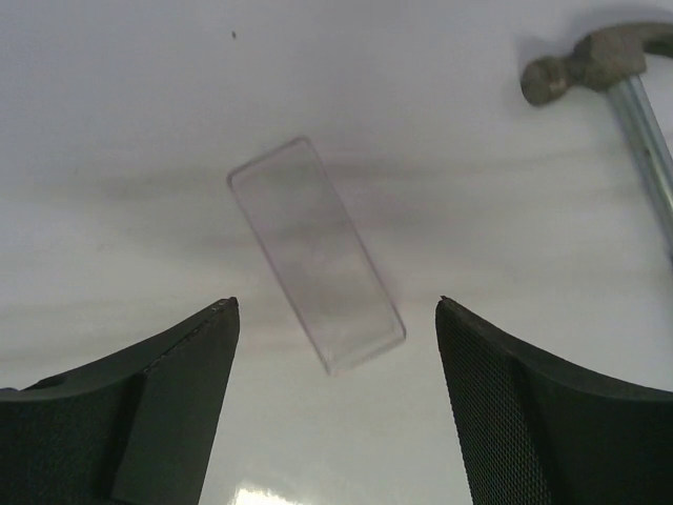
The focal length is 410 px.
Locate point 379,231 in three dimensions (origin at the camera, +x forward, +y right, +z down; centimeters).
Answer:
(18.5, 1.9, -1.0)

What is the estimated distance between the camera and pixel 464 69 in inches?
7.20

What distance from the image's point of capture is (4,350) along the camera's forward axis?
0.584 ft

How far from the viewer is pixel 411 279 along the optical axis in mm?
187

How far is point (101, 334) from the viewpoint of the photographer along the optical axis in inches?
7.09

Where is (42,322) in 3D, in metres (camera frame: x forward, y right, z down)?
(0.178, -0.129, 0.030)

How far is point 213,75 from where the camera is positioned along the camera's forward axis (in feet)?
0.58

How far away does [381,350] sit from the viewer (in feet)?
0.62

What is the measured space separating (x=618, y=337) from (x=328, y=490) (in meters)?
0.15

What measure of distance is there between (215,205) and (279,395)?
0.09 metres

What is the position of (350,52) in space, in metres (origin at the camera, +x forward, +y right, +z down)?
(0.180, 0.006, -0.089)

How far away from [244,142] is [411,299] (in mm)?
102

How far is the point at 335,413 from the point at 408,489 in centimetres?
5.1

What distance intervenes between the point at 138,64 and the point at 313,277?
119 mm

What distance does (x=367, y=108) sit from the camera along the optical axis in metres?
0.18

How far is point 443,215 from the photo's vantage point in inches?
7.32

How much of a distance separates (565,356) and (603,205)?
73mm

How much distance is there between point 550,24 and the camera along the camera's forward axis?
184 millimetres
